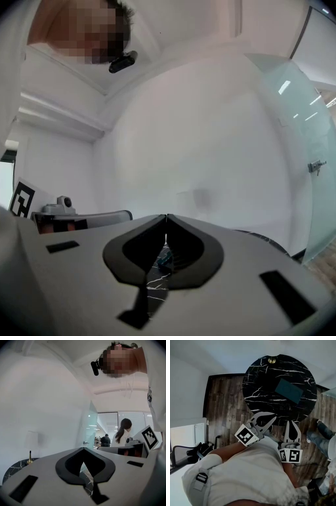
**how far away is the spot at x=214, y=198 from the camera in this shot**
29.1 inches

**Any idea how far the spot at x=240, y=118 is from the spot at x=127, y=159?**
48.5 inches

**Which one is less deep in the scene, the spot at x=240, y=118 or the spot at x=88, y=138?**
The spot at x=240, y=118

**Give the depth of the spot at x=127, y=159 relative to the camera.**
43.3 inches

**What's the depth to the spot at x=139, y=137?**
41.8 inches

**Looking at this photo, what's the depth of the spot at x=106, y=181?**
48.2 inches

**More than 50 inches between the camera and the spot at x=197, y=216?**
No

